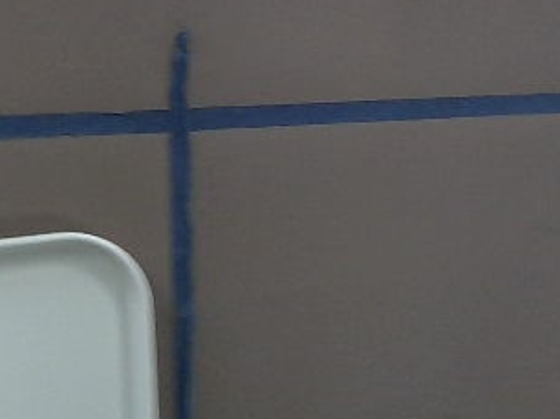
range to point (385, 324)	40.3 cm.
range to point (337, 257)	39.3 cm.
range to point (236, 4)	37.1 cm.
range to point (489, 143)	41.7 cm.
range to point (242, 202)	37.6 cm.
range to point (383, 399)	40.4 cm.
